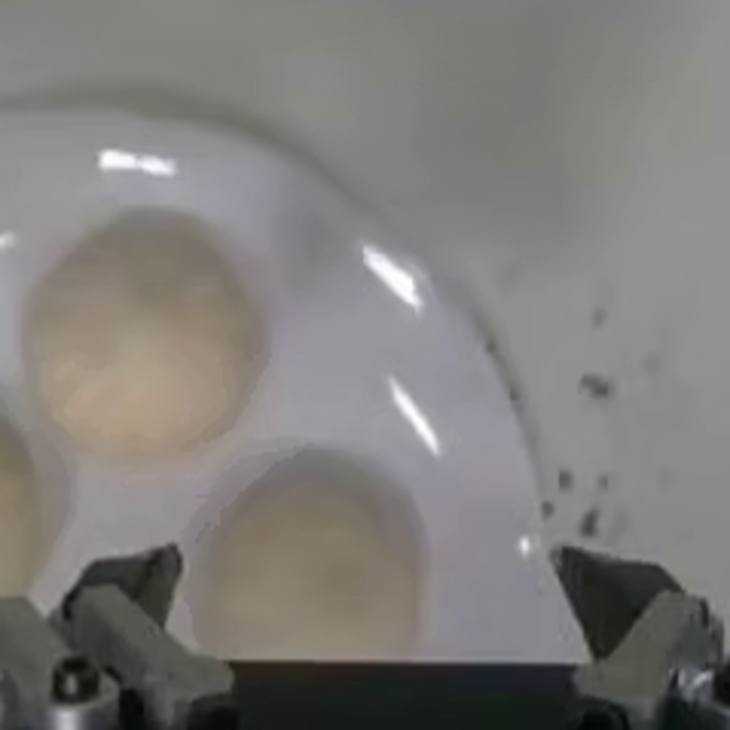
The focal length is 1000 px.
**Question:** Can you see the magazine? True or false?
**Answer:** False.

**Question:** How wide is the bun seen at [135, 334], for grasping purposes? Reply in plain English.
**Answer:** Measured across, the bun seen at [135, 334] comes to 7.9 centimeters.

